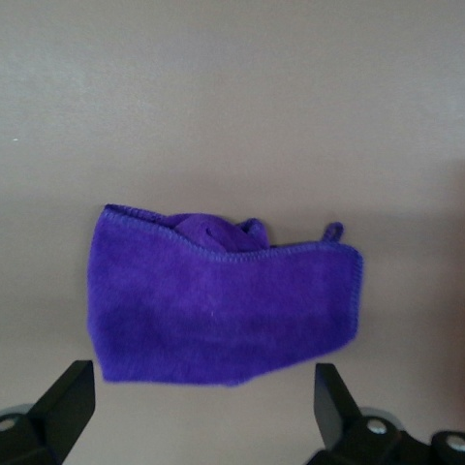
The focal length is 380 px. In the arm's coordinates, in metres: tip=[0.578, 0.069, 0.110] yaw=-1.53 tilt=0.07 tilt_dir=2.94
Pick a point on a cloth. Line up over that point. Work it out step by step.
Cloth: at (222, 301)
Going straight down, the gripper lands at: (217, 300)
Error right in the image ≈ 0.003 m
Error up in the image ≈ -0.001 m
Image right, in the arm's axes = (cos(yaw), sin(yaw)) = (cos(-1.53), sin(-1.53)) = (0.041, -0.999)
Image up, in the arm's axes = (-sin(yaw), cos(yaw)) = (0.999, 0.041)
Move = error right · image right + error up · image up = 0.003 · (0.041, -0.999) + (-0.001) · (0.999, 0.041) = (-0.001, -0.003) m
Target = tip + move = (0.578, 0.069) + (-0.001, -0.003) = (0.577, 0.066) m
Distance to move = √((-0.001)² + (-0.003)²) = 0.003 m
Lined up before moving (within 0.02 m)? 0.003 < 0.02, so yes
